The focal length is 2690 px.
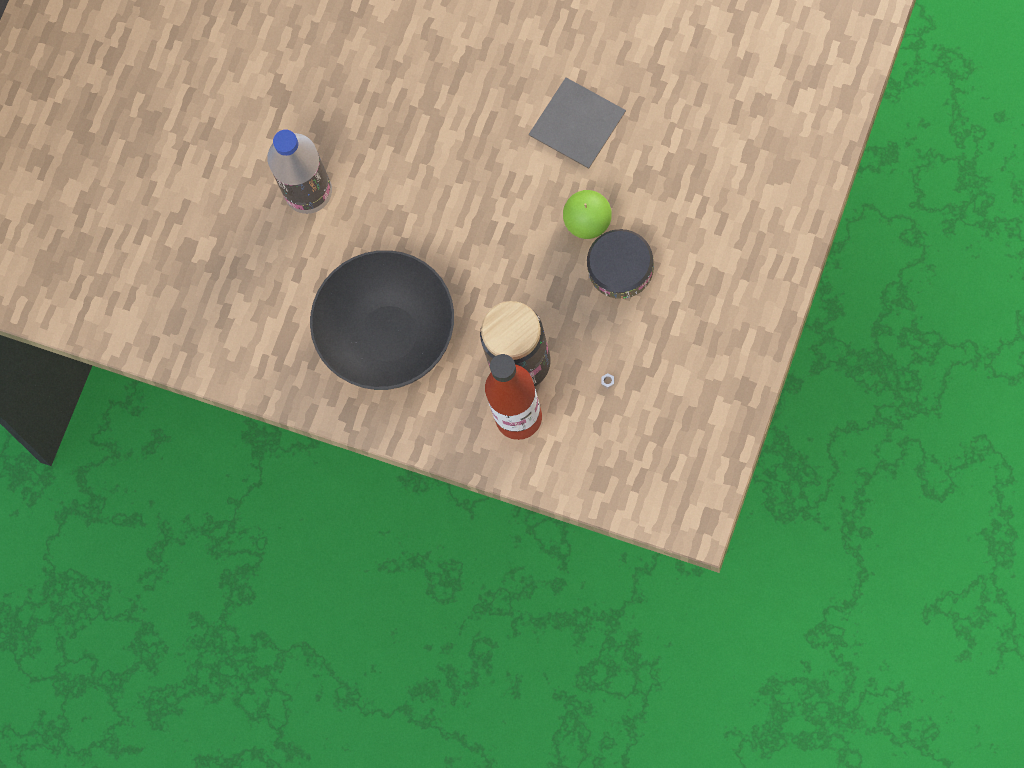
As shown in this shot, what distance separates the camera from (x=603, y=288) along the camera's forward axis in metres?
3.427

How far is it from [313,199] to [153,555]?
106.1 centimetres

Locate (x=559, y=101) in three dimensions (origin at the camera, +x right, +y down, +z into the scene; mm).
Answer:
(62, -371, 3530)

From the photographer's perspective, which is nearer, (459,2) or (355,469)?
(459,2)

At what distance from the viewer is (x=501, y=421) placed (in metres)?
3.343

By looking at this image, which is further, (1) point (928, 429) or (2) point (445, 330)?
(1) point (928, 429)

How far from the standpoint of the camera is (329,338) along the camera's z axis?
3.442 m

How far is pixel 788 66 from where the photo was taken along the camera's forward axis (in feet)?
11.550

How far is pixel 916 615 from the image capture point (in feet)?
13.832

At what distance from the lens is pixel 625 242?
3.436 metres

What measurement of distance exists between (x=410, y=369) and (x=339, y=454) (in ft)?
3.131

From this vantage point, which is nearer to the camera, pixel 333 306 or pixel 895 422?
pixel 333 306

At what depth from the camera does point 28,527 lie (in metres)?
4.380

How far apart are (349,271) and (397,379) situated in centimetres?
15.3

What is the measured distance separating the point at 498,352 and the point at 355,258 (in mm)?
258

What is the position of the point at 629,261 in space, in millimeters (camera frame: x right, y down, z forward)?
(150, -156, 3429)

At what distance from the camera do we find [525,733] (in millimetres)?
4218
